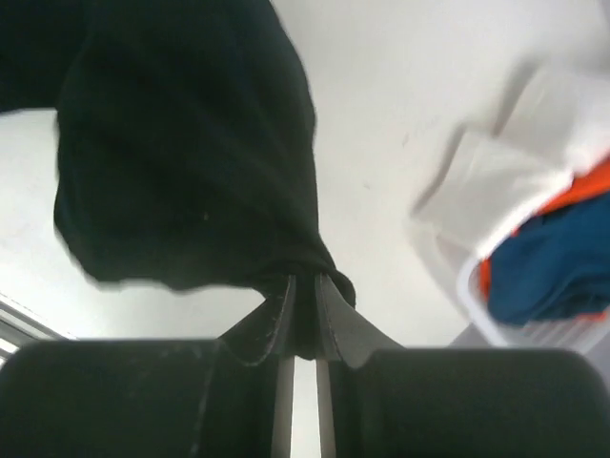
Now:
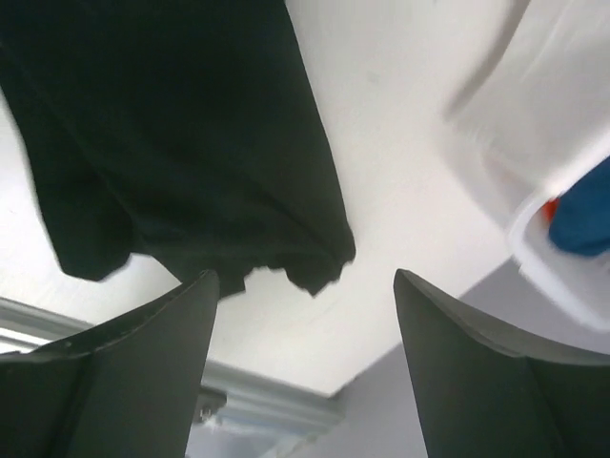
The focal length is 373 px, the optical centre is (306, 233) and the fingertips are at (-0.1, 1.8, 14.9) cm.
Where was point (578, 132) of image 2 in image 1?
[490, 218]
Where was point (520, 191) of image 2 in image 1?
[461, 257]
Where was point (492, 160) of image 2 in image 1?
[442, 239]
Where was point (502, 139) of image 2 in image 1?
[447, 224]
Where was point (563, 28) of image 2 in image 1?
[476, 164]
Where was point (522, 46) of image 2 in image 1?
[455, 174]
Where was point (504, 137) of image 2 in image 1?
[449, 223]
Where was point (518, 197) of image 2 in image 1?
[461, 260]
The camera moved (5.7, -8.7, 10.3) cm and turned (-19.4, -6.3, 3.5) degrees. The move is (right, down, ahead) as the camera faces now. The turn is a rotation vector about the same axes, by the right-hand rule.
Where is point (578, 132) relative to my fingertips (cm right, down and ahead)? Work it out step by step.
Match in image 1: (490, 218)
Lens distortion: small
Corrected for the turn = (490, 218) rotated by (19.4, 6.3, -3.5) degrees = (557, 64)
Disparity in y = 64 − 132 = -68 px
Pixels from centre = 64 − 233 = -169 px
Depth = (focal length × move down − pixels from centre × move ahead) / disparity = (373 × (-8.7) − (-169) × 10.3) / (-68) = (-3245.1 − (-1740.7)) / (-68) = -1504.4 / (-68) = 22.1 cm
Right of the camera ≈ 16.3 cm
Down from the camera ≈ -6.1 cm
Offset = (right, down, depth) − fingertips = (16.3, -6.1, 22.1) − (-0.1, 1.8, 14.9) = (16.4, -7.9, 7.2) cm
Between the fingers? no
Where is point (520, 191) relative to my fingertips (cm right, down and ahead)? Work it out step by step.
Match in image 1: (461, 257)
Lens distortion: small
Corrected for the turn = (461, 257) rotated by (19.4, 6.3, -3.5) degrees = (517, 114)
Disparity in y = 114 − 191 = -77 px
Pixels from centre = 114 − 233 = -119 px
Depth = (focal length × move down − pixels from centre × move ahead) / disparity = (373 × (-8.7) − (-119) × 10.3) / (-77) = (-3245.1 − (-1225.7)) / (-77) = -2019.4 / (-77) = 26.2 cm
Right of the camera ≈ 15.2 cm
Down from the camera ≈ -3.0 cm
Offset = (right, down, depth) − fingertips = (15.2, -3.0, 26.2) − (-0.1, 1.8, 14.9) = (15.3, -4.8, 11.3) cm
Between the fingers? no
